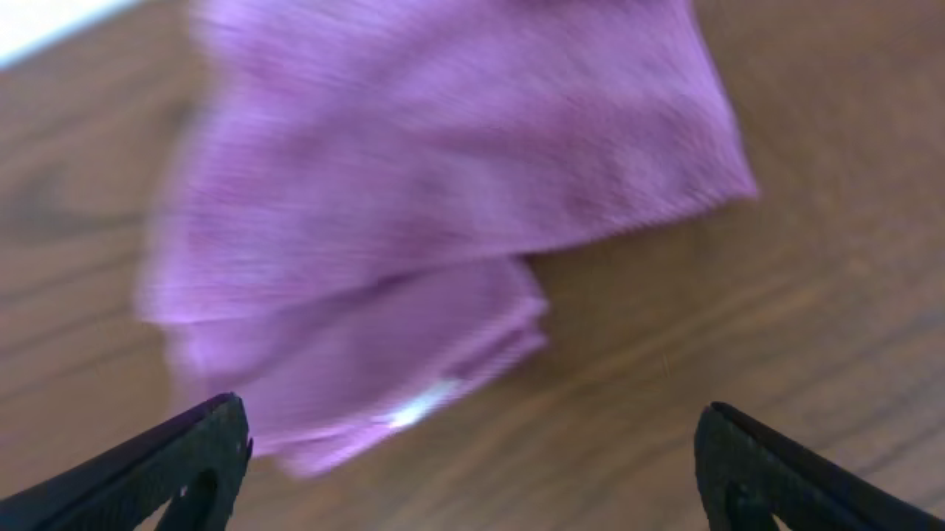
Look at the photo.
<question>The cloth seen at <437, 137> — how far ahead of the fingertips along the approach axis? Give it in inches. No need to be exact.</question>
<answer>The forward offset of the cloth seen at <437, 137> from the gripper's fingertips along the tool axis is 4 in.</answer>
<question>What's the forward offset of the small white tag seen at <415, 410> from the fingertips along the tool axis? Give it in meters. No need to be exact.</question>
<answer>The fingertips would come level with the small white tag seen at <415, 410> after a forward move of 0.04 m.</answer>
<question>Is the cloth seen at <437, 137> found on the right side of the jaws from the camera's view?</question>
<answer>No.</answer>
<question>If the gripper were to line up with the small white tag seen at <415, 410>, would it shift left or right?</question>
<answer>Horizontally, the small white tag seen at <415, 410> is offset from the gripper to the left.</answer>
